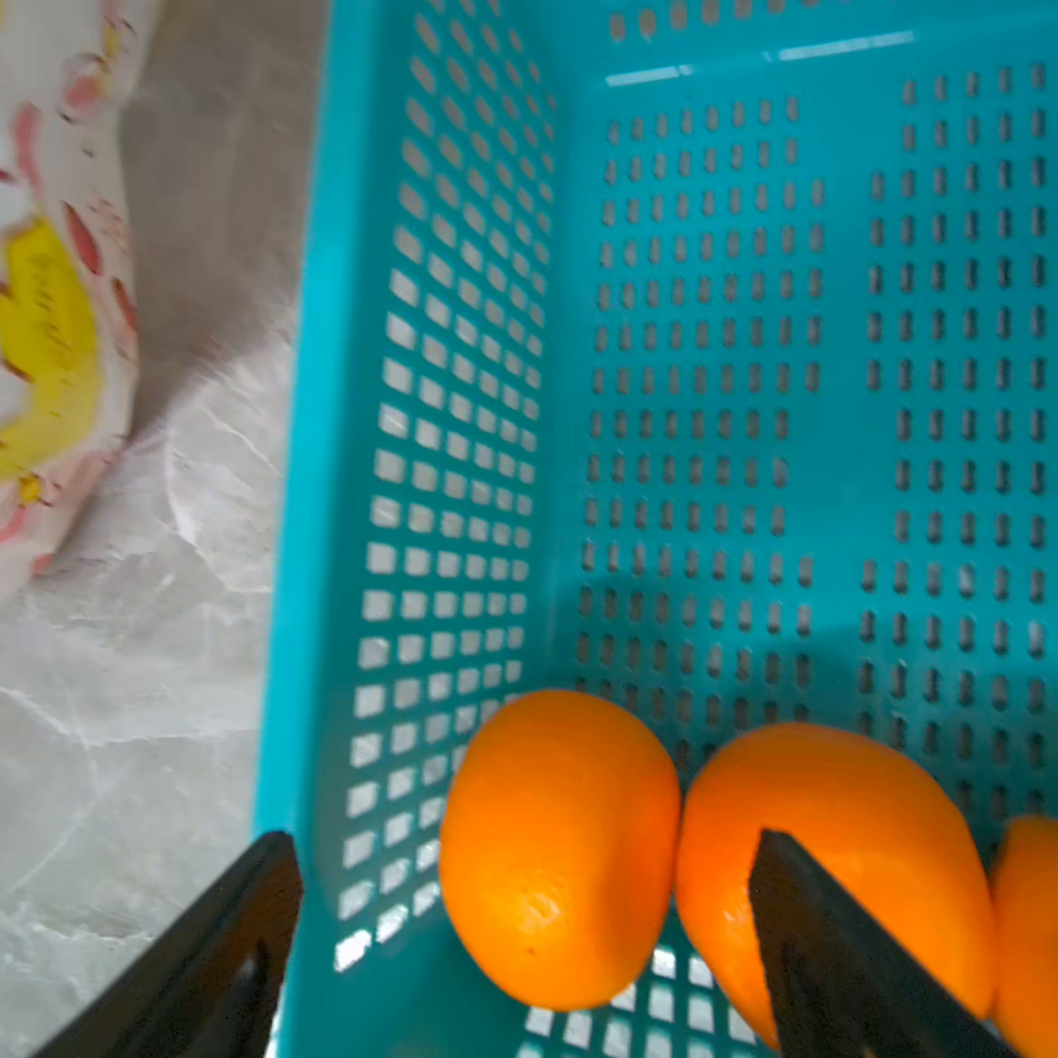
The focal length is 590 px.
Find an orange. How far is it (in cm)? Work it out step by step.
Pixel: (562, 799)
Opposite edges: (440, 836), (672, 864)
Apparent span = sqrt((672 - 440)^2 + (864 - 836)^2) = 234 px
True span: about 5.6 cm
Distance from the camera = focal length * true span / apparent span = 590 * 5.6 / 234 = 14.1 cm
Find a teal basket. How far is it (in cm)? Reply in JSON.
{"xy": [833, 387], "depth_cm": 19.7}
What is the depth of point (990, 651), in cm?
17.8
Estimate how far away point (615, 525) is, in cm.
21.3
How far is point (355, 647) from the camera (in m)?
0.138
